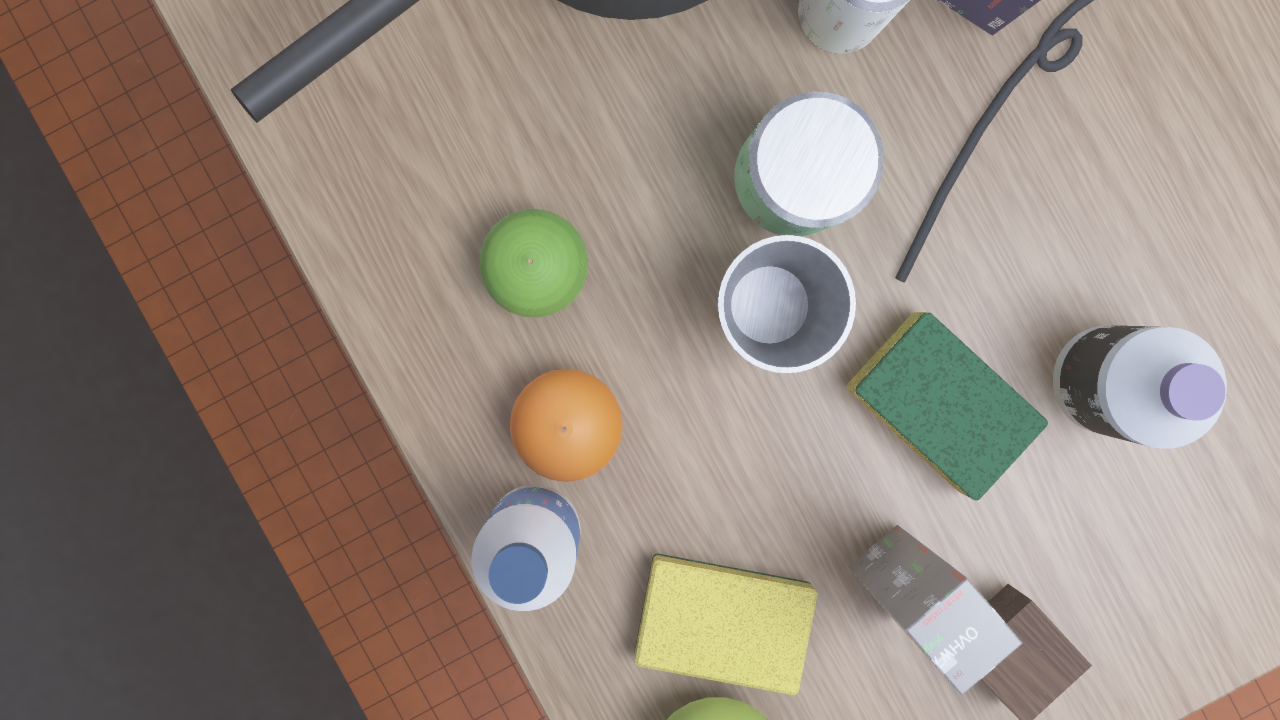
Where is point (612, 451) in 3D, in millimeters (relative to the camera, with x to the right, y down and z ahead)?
(-16, 54, 865)

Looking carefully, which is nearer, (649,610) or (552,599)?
(552,599)

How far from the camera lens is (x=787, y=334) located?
2.967 feet

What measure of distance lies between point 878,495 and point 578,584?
0.640 ft

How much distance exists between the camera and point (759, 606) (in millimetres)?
885

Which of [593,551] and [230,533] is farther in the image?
[230,533]

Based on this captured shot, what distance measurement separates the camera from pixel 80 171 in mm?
1625

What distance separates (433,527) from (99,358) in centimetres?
41.2

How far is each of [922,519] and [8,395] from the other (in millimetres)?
744

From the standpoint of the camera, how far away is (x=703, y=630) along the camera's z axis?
885mm

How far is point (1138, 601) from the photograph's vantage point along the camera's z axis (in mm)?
917

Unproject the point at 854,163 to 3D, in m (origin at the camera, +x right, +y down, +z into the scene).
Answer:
(0.117, -0.107, 0.796)

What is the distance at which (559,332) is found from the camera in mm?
906

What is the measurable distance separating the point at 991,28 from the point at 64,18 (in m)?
1.13

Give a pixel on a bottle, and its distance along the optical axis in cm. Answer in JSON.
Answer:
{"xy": [1141, 384], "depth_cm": 79.5}

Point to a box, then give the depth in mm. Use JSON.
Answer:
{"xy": [936, 608], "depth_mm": 731}

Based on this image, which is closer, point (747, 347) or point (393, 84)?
point (747, 347)

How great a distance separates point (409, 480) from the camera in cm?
164.2

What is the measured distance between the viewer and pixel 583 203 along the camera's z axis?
904 mm
